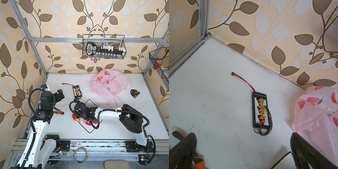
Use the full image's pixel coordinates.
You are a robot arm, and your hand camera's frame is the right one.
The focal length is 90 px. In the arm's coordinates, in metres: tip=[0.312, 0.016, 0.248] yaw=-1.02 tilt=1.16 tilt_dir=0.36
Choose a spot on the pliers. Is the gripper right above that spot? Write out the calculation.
Pliers: at (198, 161)
Spot straight below the gripper: (210, 154)
Offset right in the image ≈ -0.028 m
Offset up in the image ≈ -0.015 m
Image right, in the arm's axes = (cos(yaw), sin(yaw)) = (cos(-1.02), sin(-1.02)) = (0.523, -0.852)
Image up, in the arm's axes = (-sin(yaw), cos(yaw)) = (0.852, 0.523)
Move = offset right * image right + offset up * image up = -0.028 * (0.523, -0.852) + (-0.015) * (0.852, 0.523) = (-0.027, 0.016) m
Target = tip + move = (0.312, 0.016) + (-0.027, 0.016) = (0.285, 0.032) m
Distance to move = sqrt((-0.027)^2 + 0.016^2) = 0.031 m
Lined up (within 0.02 m)? 0.031 >= 0.02, so no
